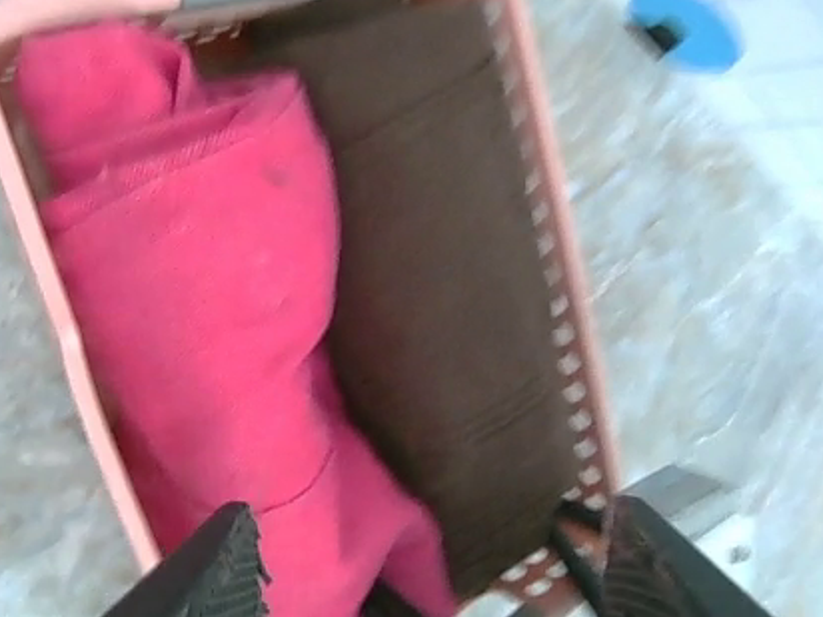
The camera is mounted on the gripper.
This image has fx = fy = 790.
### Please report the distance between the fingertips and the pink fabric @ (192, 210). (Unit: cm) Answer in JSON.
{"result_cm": 14.6}

